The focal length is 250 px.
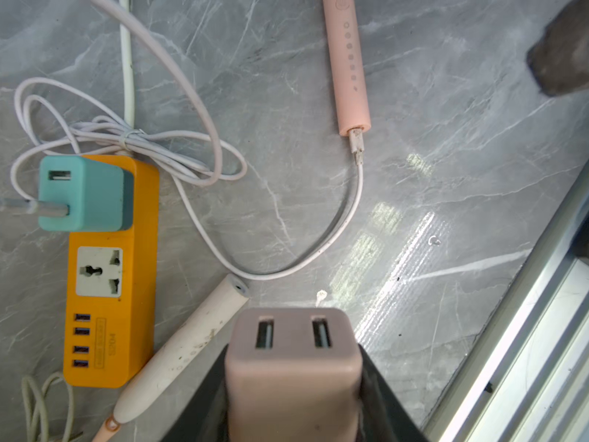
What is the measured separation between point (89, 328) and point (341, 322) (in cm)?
19.7

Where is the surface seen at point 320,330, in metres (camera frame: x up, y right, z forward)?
(-0.034, 0.008, 0.082)

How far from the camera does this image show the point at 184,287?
210 millimetres

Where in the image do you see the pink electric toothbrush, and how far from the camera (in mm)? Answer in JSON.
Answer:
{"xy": [349, 69], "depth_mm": 186}

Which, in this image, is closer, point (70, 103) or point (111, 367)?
point (111, 367)

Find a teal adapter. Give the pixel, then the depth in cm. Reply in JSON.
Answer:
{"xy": [83, 193], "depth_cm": 13.6}

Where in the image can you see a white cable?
(332, 237)

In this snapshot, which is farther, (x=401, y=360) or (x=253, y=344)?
(x=401, y=360)

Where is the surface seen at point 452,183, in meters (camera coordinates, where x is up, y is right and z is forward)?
(0.029, 0.130, 0.204)

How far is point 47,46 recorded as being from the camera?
21.6cm

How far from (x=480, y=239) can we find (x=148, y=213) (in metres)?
0.270

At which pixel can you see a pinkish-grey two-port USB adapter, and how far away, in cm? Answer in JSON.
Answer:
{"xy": [293, 363], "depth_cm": 6.9}

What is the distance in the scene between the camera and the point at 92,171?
0.465 feet

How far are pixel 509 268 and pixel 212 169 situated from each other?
10.10 inches

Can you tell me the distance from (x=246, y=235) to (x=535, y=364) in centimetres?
25.3

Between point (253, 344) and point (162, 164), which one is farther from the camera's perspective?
point (162, 164)

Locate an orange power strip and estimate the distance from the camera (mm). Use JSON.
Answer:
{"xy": [114, 275], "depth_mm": 181}

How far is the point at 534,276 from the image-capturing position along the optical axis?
200mm

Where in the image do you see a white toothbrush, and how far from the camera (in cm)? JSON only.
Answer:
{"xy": [182, 348], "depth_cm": 18.8}

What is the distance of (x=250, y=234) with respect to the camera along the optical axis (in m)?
0.208

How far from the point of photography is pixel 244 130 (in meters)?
0.210

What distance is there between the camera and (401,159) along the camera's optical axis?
20.5 cm

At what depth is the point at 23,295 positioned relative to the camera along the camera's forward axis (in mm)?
214
